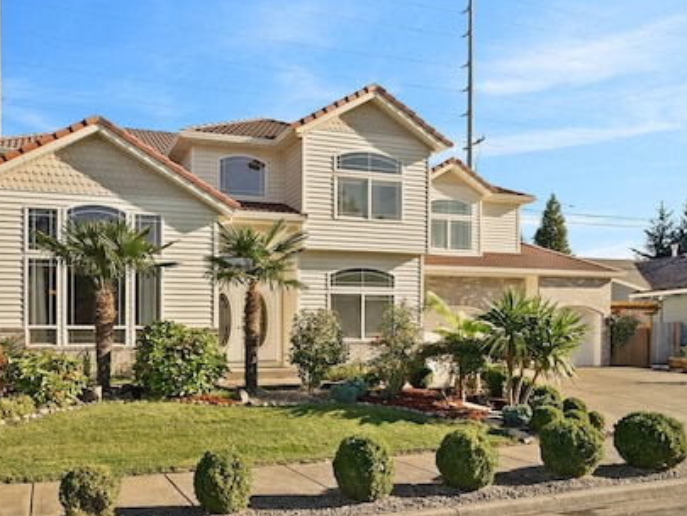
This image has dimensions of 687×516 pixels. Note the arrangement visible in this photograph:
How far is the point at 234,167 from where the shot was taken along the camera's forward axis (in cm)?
1920

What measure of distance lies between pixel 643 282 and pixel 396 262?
65.4 feet

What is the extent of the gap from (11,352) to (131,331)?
280 cm

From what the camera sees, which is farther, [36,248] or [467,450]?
[36,248]

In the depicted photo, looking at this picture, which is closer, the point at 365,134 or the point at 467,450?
the point at 467,450

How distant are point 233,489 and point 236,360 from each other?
35.5ft

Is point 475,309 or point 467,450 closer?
point 467,450

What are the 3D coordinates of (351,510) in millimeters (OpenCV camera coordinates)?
(72, 2602, 7385)

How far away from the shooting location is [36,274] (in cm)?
1398

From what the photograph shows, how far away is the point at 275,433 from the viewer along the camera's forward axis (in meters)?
10.5

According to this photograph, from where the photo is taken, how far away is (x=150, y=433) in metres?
10.1

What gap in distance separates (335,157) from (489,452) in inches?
457

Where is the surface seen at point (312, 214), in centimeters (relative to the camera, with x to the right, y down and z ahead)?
(-82, -115, 1829)

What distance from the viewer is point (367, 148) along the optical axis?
19.0 m

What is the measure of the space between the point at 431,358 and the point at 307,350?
8.34 feet

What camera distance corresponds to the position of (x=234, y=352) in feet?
58.1

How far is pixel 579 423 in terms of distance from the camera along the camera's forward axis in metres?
9.46

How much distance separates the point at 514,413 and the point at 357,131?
923 cm

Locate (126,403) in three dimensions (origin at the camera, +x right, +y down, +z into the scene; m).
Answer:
(-3.70, 2.47, 11.65)

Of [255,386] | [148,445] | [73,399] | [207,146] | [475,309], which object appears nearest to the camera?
[148,445]

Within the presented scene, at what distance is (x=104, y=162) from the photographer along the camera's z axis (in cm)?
1464

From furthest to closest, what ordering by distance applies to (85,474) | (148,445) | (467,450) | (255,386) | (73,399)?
1. (255,386)
2. (73,399)
3. (148,445)
4. (467,450)
5. (85,474)

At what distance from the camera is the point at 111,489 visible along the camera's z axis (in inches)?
254
